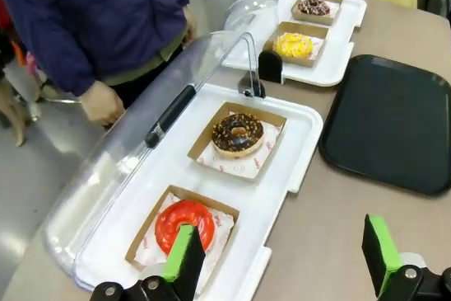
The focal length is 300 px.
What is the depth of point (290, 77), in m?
0.63
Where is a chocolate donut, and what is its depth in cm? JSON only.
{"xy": [238, 135], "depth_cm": 52.2}
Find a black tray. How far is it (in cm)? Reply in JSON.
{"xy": [389, 129], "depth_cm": 54.3}
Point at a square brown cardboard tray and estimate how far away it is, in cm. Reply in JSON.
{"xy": [185, 195], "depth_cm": 45.9}
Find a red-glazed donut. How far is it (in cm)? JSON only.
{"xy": [187, 211], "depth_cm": 42.6}
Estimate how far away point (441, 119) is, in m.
0.55
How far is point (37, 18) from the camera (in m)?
0.48
